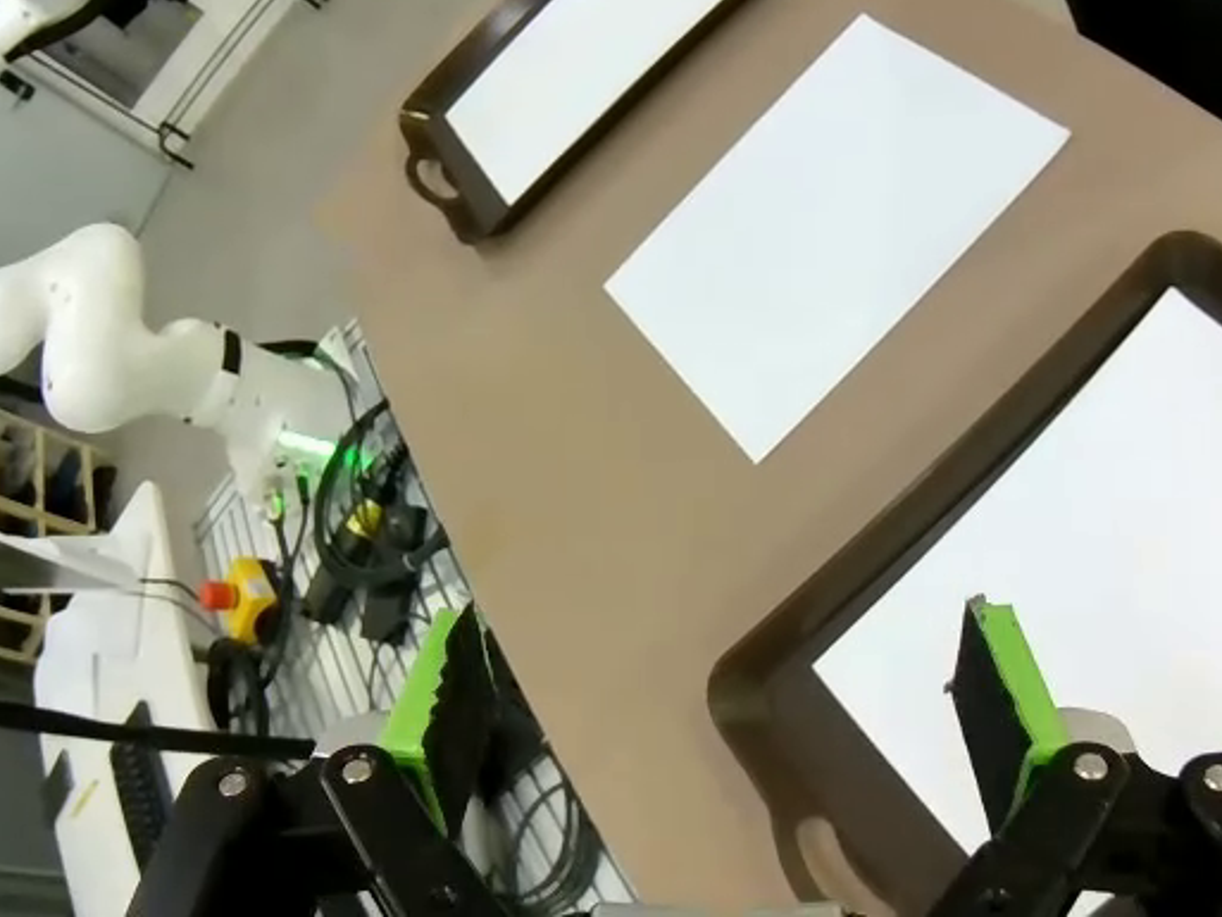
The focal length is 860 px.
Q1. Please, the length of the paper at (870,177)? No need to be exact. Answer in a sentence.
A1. Based on the photo, the length of the paper at (870,177) is estimated at 29 centimeters.

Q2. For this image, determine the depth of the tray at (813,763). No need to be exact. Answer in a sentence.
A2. Looking through the camera, the tray at (813,763) is about 45 centimeters away.

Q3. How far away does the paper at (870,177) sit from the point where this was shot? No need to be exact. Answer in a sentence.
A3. The paper at (870,177) appears at a camera distance of 58 centimeters.

